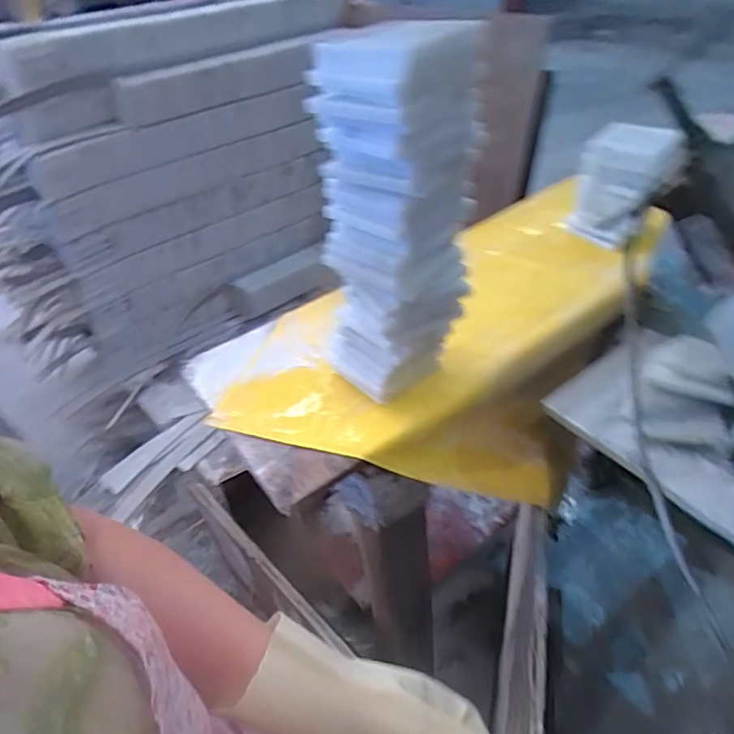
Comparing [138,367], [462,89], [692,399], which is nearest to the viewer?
[462,89]

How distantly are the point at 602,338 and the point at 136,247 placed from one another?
1245mm

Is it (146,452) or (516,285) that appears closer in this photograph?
(516,285)

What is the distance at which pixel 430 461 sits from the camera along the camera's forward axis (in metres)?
0.640

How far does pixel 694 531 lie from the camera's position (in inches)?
49.87

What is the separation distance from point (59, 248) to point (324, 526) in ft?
3.560

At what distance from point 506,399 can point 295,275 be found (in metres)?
1.235

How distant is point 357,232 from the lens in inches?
20.94

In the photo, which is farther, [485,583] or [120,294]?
[120,294]

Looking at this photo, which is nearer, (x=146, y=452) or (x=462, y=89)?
(x=462, y=89)

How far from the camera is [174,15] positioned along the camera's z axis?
58.36 inches

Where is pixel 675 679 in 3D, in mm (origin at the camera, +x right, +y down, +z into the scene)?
(610, 620, 1063)

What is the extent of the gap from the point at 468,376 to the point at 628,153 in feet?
1.486

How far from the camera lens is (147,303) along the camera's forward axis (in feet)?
5.268

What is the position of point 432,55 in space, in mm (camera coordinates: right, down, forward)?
(51, -244, 408)

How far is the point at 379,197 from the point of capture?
19.11 inches

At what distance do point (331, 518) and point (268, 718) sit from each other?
0.802m

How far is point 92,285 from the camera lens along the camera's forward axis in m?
1.506

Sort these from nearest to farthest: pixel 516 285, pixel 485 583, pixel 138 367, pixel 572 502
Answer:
1. pixel 516 285
2. pixel 485 583
3. pixel 572 502
4. pixel 138 367

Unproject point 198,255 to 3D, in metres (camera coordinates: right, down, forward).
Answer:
(-0.533, -0.351, 1.639)

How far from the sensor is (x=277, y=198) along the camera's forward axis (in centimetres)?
173.5

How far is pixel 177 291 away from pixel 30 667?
5.295ft

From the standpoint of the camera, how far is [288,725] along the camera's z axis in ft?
0.987
